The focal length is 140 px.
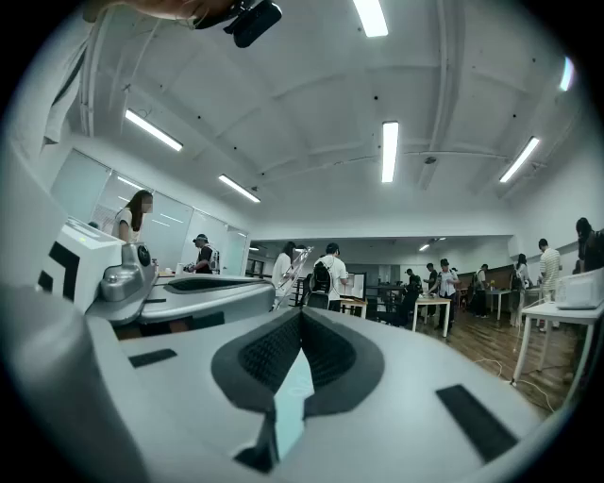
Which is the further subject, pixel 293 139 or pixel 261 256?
pixel 261 256

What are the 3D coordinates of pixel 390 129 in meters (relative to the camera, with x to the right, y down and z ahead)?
(1.085, -1.341, 1.306)

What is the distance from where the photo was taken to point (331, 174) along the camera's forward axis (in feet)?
11.909

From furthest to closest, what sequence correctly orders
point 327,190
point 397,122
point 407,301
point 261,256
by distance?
point 261,256, point 327,190, point 407,301, point 397,122

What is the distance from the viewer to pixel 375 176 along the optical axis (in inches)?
129.42

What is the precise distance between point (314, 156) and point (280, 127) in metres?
1.038

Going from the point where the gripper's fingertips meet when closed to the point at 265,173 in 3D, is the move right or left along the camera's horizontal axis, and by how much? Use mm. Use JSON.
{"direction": "left", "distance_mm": 1029}

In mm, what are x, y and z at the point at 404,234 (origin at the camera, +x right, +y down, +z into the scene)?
(2464, -129, 2961)

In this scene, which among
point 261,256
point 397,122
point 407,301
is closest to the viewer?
point 397,122

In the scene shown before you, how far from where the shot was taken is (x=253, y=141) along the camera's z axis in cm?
281.7

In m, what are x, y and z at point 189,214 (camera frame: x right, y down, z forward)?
(-3.330, -0.753, 3.582)

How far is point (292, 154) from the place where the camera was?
10.341 feet

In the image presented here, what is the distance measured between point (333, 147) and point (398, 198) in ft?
6.897

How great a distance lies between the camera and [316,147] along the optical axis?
9.432 ft

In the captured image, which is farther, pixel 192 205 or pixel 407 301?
pixel 192 205

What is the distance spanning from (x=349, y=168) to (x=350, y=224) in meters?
1.479

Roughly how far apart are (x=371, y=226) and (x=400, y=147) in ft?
6.431

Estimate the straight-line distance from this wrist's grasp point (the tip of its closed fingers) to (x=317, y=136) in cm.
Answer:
334.7

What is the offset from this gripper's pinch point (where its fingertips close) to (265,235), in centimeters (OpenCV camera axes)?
(-129.0, -21.7, 503.3)

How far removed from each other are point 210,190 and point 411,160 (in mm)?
5657

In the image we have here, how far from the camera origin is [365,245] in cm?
581.5

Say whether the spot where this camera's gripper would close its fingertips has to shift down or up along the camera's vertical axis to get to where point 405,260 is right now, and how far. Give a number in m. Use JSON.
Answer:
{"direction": "down", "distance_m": 0.800}

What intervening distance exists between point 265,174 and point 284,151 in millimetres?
1083

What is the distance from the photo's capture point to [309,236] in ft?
13.946

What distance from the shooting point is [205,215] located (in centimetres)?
404.1

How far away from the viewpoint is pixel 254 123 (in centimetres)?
235.3
